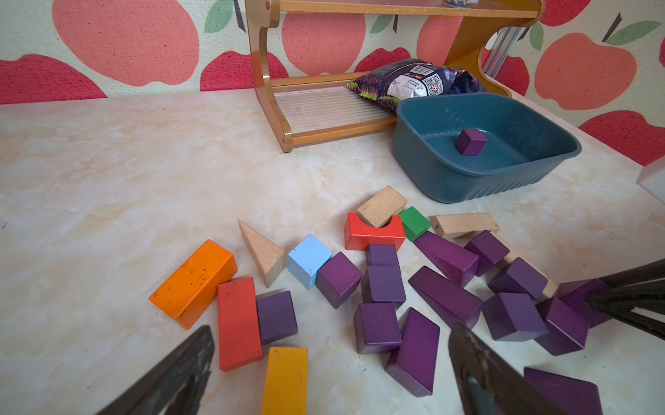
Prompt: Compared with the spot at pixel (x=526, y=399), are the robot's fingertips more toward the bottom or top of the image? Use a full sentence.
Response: The robot's fingertips are closer to the top edge than the spot at pixel (x=526, y=399).

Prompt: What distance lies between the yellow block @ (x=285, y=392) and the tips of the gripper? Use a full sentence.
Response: The separation between the fingertips and the yellow block @ (x=285, y=392) measures 98 millimeters.

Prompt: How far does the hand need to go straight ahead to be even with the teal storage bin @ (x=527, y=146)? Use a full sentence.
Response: The forward offset of the teal storage bin from the gripper's fingertips along the approach axis is 301 millimeters.

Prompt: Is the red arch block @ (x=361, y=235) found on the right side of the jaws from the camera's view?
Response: yes

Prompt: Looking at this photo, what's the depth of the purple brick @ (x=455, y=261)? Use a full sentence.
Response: Measured from the camera, the purple brick @ (x=455, y=261) is 234 millimeters away.

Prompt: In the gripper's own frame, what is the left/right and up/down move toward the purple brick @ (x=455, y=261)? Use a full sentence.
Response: In gripper coordinates, pointing the fingers straight at the purple brick @ (x=455, y=261) calls for a shift of 129 millimeters right and 67 millimeters down.

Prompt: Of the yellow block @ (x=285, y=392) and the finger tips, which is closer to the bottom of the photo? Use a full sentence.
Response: The yellow block @ (x=285, y=392) is closer to the bottom edge than the finger tips.

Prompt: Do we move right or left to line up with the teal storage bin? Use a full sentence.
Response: In this image, the teal storage bin sits on the gripper's right.

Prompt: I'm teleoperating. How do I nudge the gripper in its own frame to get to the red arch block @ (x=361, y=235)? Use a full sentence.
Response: Measured from the fingertips in the gripper frame, the red arch block @ (x=361, y=235) lies 33 millimeters right, 45 millimeters down and 132 millimeters forward.

